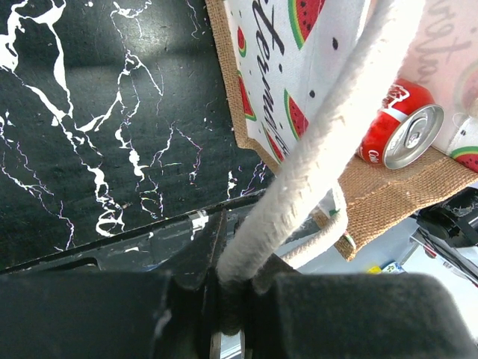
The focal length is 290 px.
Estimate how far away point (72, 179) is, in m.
0.242
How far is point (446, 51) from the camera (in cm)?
20.2
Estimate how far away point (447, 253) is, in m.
0.725
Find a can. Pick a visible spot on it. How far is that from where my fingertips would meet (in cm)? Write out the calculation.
Where the fingertips would meet: at (230, 218), depth: about 14.9 cm
Can: at (405, 127), depth: about 20.0 cm
Ahead = object depth - fingertip depth = 20.0 - 14.9 = 5.1 cm
Right of the fingertips: about 12.0 cm
Down from the fingertips: about -5.6 cm
Total distance = sqrt(ahead^2 + right^2 + down^2) = sqrt(5.1^2 + 12.0^2 + (-5.6)^2) = 14.2 cm
